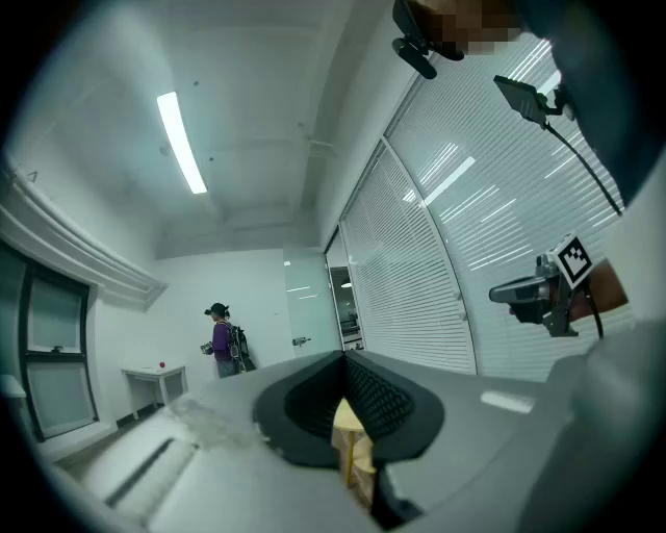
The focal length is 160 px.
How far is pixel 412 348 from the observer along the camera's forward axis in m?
0.951

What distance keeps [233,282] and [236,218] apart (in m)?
1.259

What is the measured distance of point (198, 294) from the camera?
1960mm

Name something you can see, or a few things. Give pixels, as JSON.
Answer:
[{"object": "yellow table", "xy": [349, 425]}]

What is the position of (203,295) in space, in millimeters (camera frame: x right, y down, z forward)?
(-2041, 416, 1984)

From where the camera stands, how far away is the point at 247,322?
2073 mm

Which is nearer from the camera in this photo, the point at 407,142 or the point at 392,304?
the point at 407,142

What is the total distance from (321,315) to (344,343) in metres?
0.881

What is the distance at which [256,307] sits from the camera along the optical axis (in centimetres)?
218.6

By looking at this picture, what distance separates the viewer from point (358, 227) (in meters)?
1.541

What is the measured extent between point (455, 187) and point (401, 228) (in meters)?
0.436

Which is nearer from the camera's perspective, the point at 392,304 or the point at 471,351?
the point at 471,351

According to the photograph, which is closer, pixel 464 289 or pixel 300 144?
pixel 464 289

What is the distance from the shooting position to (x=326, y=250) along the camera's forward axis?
102.30 inches

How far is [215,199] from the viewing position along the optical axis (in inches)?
84.09

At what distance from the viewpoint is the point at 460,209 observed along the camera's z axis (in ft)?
1.957

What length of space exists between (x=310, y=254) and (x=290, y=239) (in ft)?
2.001

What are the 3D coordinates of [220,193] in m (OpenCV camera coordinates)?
(-1.924, -1.251, 2.118)
